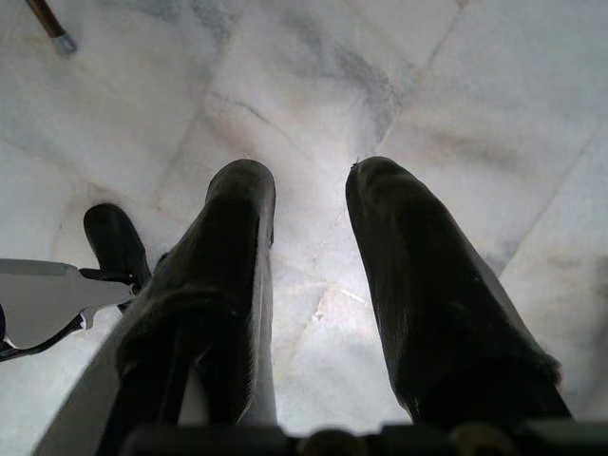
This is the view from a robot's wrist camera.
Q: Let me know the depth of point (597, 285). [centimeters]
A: 72.2 centimeters
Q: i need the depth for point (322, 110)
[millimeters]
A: 626 millimeters
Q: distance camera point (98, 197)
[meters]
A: 0.614 meters
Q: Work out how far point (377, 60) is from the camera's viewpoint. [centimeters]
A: 62.0 centimeters
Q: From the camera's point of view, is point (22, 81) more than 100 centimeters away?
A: No
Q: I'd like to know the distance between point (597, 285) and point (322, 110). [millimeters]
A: 620 millimeters
